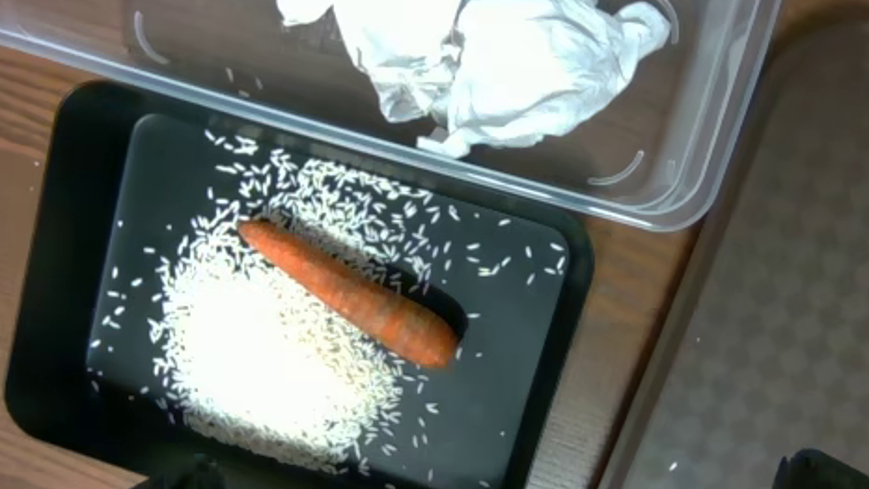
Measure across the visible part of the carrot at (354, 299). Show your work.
Physical size: about 12.8 cm
Opposite edges: (241, 235), (451, 353)
Size in the image = sqrt((451 - 241)^2 + (353 - 235)^2) = 241 px
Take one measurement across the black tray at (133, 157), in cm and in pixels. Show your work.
Physical size: about 27.8 cm
Opposite edges: (32, 251), (548, 406)
Size in the image = sqrt((548 - 32)^2 + (406 - 251)^2) = 539 px
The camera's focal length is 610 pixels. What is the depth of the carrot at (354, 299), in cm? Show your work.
Distance = focal length * physical size / size in the image = 610 * 12.8 / 241 = 32.4 cm
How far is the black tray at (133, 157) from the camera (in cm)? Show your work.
Distance = focal length * physical size / size in the image = 610 * 27.8 / 539 = 31.5 cm
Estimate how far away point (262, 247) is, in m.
0.315
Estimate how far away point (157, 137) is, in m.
0.331
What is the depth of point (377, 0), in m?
0.281
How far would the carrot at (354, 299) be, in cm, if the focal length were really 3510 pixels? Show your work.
Distance = focal length * physical size / size in the image = 3510 * 12.8 / 241 = 186.4 cm
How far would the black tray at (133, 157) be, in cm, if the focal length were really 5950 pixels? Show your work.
Distance = focal length * physical size / size in the image = 5950 * 27.8 / 539 = 306.9 cm
